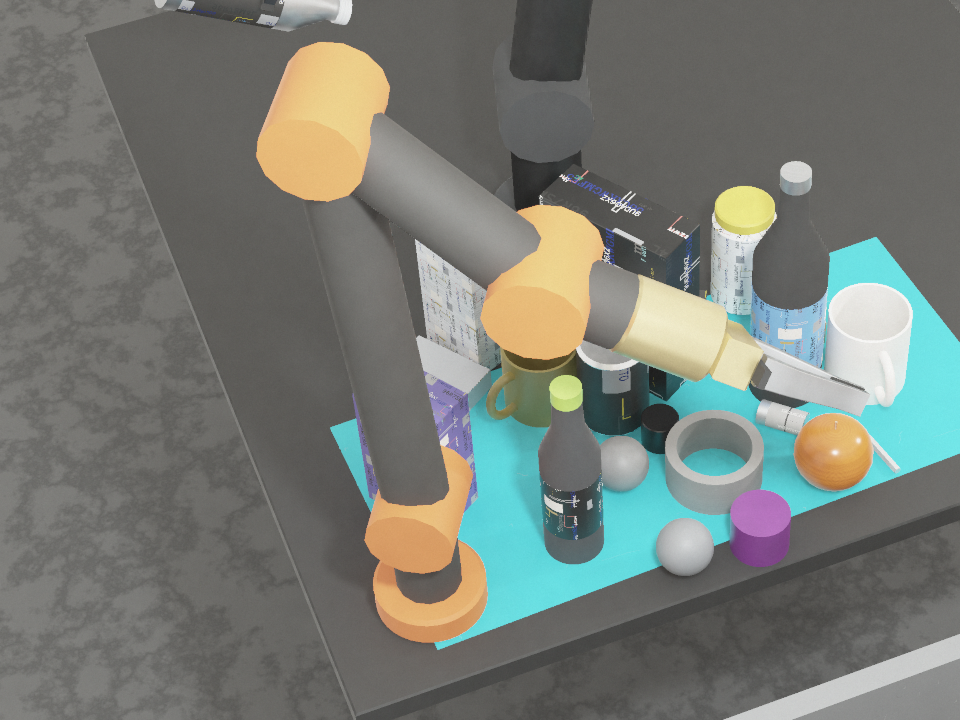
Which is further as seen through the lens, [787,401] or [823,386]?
[787,401]

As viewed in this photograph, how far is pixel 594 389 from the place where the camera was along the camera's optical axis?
7.200ft

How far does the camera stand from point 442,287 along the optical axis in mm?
2257

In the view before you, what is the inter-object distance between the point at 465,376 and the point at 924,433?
48.0 cm

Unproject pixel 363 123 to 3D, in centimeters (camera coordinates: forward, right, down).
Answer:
(163.9, -8.9, -18.0)

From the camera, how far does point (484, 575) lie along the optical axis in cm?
209.4

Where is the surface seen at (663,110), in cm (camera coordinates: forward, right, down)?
(258.4, 22.0, -29.9)

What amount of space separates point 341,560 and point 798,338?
511mm

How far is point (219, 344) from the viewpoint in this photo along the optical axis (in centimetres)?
237.2

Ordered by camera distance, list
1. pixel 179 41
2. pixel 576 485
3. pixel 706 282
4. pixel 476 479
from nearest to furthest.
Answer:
pixel 576 485 → pixel 476 479 → pixel 706 282 → pixel 179 41

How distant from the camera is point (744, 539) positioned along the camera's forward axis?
209.6 centimetres

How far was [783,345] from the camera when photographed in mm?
2184

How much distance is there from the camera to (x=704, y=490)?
84.26 inches

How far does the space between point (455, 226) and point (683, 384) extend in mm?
671

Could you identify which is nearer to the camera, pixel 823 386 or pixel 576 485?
pixel 823 386

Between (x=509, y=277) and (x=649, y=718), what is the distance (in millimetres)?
1204

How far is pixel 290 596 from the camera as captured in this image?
291.4 cm
